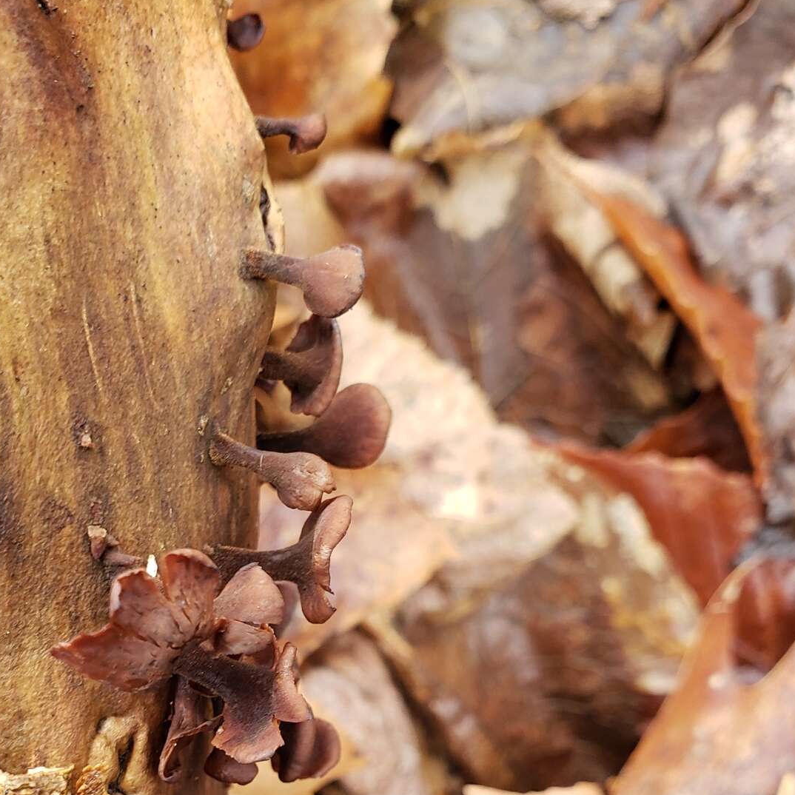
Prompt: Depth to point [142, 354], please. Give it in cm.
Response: It's roughly 19.2 cm from the lens.

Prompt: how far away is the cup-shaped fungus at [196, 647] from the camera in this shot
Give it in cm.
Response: It's 17.9 cm away.

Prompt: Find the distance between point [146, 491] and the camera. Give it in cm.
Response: That's 19.4 cm.

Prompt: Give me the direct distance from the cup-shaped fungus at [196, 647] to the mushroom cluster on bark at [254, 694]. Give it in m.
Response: About 0.008 m apart.

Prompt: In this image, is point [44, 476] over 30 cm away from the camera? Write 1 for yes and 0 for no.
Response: 0

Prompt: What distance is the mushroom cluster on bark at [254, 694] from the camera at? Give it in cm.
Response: About 18.3 cm.

